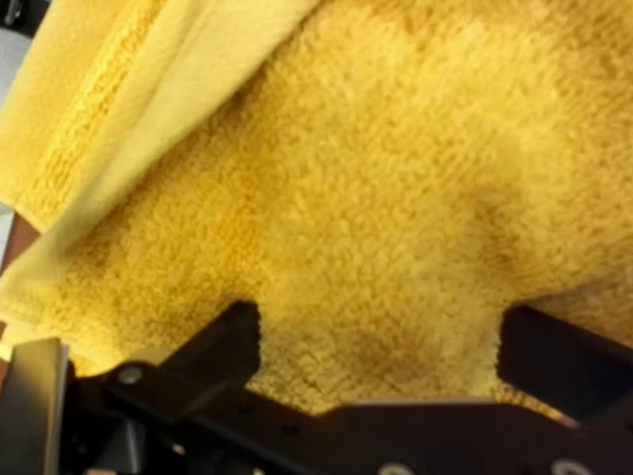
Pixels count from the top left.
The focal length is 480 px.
Now find how far the spot at pixel (194, 183) is from the yellow terry-cloth towel @ (389, 164). Use inches.
~2.1 in

How far away from the viewer does the yellow terry-cloth towel @ (389, 164) sit (inches)?
~4.8 in

Kindly provide the distance between the spot at pixel (416, 47) and the spot at pixel (186, 218). Use inches.
~3.0 in

Please give distance of the spot at pixel (380, 61) from the spot at pixel (378, 30). Use inches.
~0.3 in

depth from camera for the spot at pixel (186, 218)
Use inches.
~5.3 in

What depth would a depth sensor at the camera report for the spot at pixel (356, 45) (inches)?
~4.8 in

